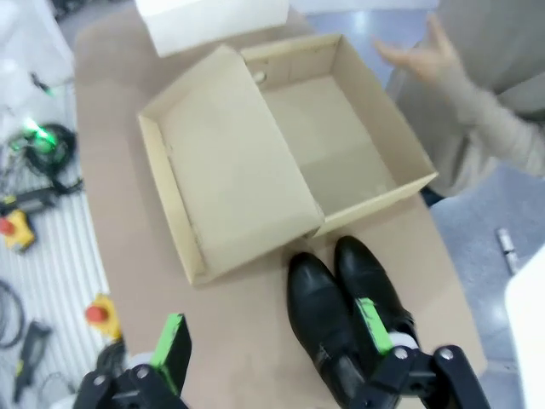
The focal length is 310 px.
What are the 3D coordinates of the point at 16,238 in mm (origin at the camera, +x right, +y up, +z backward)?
(-608, -63, -557)

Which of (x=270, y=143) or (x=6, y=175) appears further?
(x=6, y=175)

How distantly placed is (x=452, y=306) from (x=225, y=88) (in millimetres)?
575

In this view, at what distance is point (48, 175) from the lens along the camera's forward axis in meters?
0.642

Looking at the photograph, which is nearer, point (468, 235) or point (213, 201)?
point (213, 201)

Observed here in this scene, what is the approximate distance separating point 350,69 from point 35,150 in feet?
2.559

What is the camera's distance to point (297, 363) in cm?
45.8

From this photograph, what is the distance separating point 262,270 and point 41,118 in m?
0.705

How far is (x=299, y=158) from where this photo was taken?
56.4 cm

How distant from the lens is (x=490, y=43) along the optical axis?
361 millimetres

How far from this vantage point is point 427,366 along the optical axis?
8.5 centimetres

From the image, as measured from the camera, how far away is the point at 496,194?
1.593 meters

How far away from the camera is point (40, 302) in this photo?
0.566 m

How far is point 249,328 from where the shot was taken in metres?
0.470

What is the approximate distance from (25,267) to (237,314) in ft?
1.860

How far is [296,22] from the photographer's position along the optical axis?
690mm

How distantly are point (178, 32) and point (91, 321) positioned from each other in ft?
2.027

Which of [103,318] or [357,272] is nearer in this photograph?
[357,272]

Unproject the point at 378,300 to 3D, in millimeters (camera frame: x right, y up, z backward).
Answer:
(160, -131, -425)

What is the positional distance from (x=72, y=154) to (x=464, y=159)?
937mm

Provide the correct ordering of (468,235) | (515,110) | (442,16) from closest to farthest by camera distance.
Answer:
(515,110)
(442,16)
(468,235)

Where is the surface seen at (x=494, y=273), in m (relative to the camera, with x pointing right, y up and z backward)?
(1.299, -0.355, -1.436)

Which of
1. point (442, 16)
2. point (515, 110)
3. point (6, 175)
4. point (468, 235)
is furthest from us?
point (468, 235)
